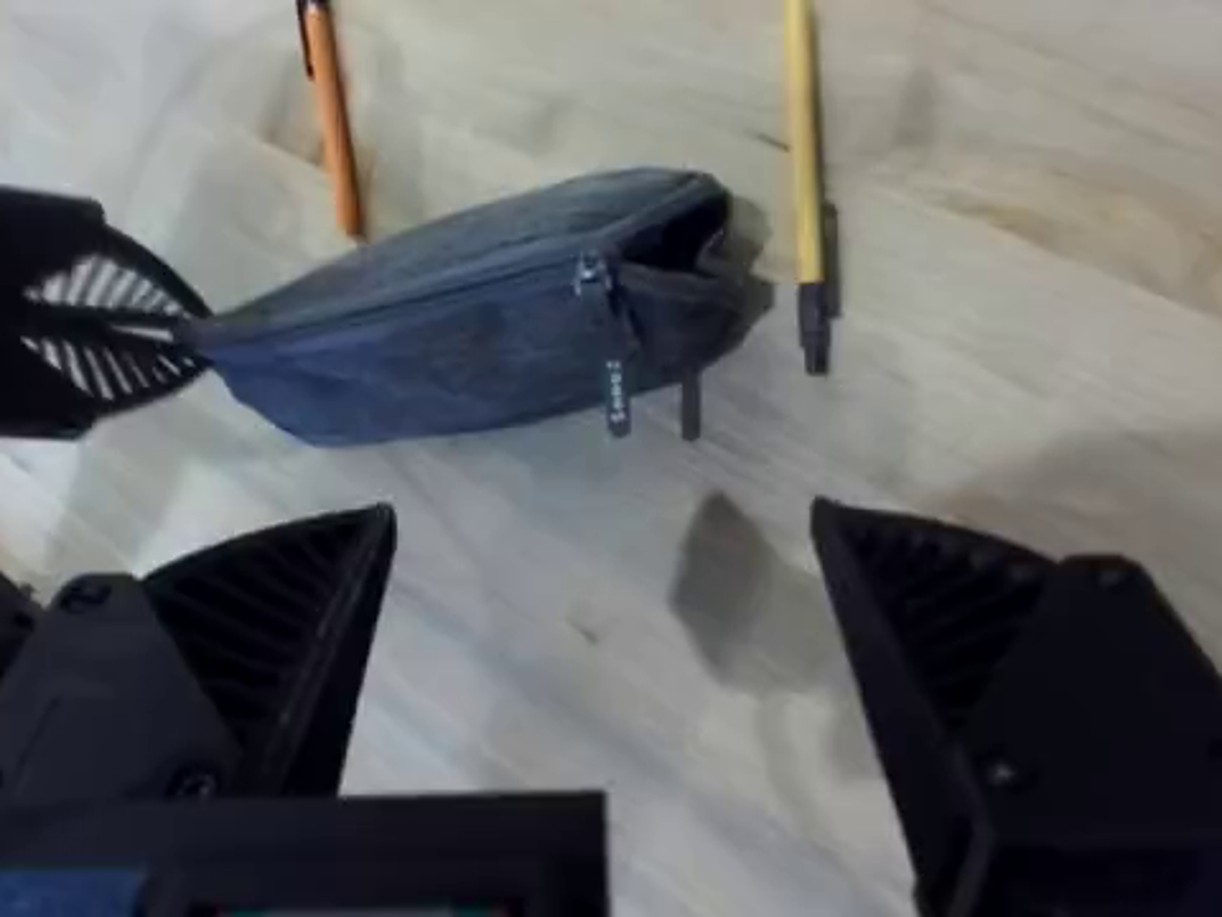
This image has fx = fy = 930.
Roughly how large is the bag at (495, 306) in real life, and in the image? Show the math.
Actual span ≈ 20.8 cm
Edge pixels: (222, 313), (761, 300)
Span in the image = √((761 - 222)² + (313 - 300)²) = 539 px
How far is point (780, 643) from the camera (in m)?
0.357
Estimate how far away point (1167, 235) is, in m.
0.309
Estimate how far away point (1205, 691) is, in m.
0.117
